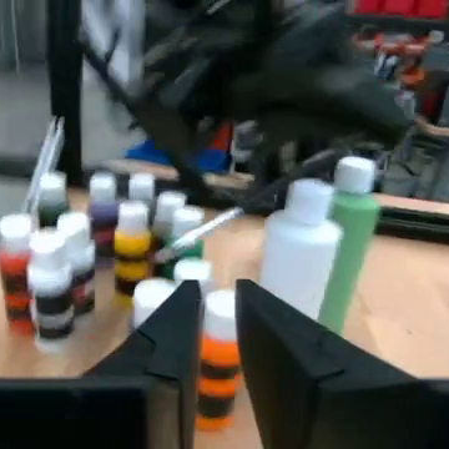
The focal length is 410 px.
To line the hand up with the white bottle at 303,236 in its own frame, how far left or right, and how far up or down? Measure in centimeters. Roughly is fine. right 7 centimeters, down 4 centimeters
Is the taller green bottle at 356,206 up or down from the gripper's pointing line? down
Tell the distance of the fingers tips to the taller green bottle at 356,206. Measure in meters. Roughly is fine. 0.24 meters
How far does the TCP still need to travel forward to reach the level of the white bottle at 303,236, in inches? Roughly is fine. 6 inches
